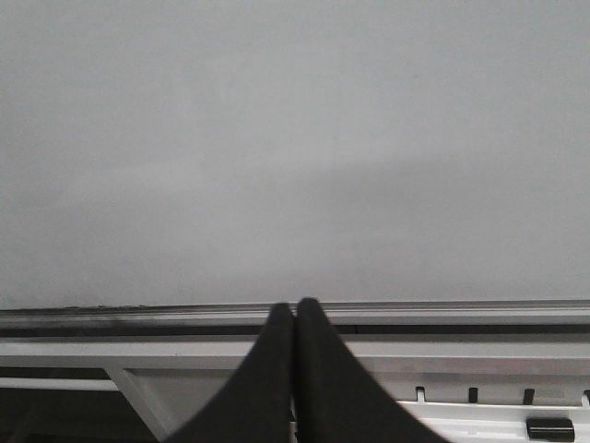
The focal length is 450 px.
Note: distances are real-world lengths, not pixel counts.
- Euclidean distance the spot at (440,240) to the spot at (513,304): 0.069 m
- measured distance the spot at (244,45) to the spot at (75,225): 0.175 m
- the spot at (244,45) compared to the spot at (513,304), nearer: The spot at (244,45)
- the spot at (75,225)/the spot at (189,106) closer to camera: The spot at (189,106)
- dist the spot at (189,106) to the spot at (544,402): 0.340 m
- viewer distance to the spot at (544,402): 0.352 m
